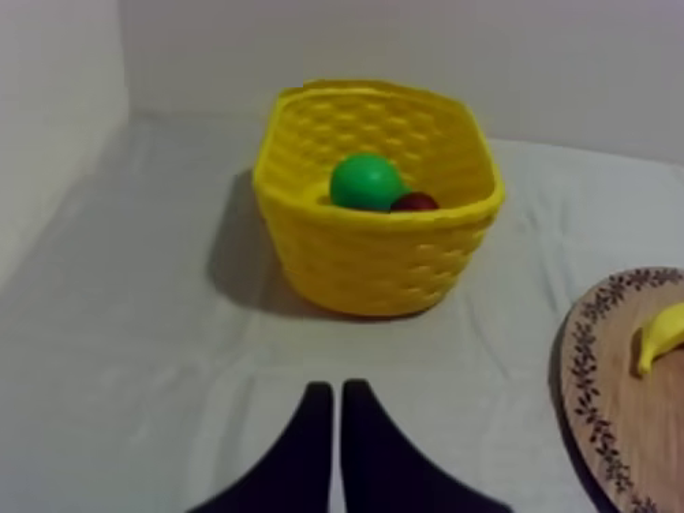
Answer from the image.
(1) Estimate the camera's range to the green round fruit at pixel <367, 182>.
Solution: about 44.6 centimeters
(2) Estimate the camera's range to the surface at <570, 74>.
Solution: about 60.6 centimeters
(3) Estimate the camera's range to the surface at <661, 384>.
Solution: about 34.8 centimeters
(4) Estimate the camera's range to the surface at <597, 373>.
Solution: about 35.4 centimeters
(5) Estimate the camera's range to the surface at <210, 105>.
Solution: about 67.9 centimeters
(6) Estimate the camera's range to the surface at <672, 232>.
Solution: about 50.9 centimeters
